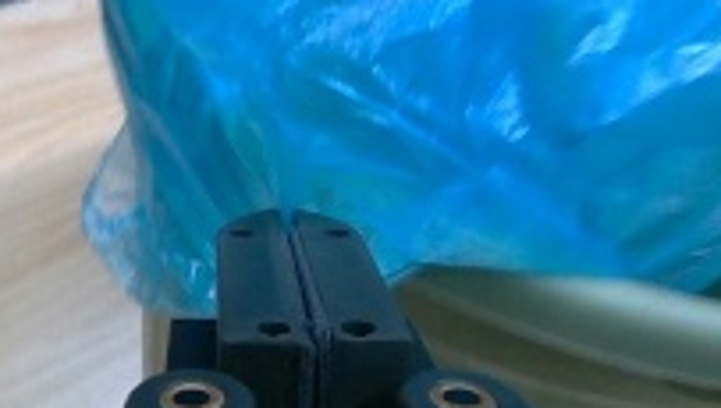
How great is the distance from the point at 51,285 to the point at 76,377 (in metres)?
0.052

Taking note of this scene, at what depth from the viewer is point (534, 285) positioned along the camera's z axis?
125 mm

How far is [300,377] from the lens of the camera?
0.078m

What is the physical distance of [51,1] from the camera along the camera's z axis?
20.07 inches

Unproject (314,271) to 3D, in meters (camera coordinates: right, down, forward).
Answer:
(-0.006, 0.008, 0.094)

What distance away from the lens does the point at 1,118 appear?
1.330ft

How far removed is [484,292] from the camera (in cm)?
13.1

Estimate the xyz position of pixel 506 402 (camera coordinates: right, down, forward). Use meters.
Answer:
(0.013, 0.019, 0.076)

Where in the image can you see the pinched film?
(239, 207)

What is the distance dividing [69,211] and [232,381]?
32.6cm

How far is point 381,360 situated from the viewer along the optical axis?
0.258 ft

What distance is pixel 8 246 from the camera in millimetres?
340

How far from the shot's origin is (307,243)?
0.102 metres
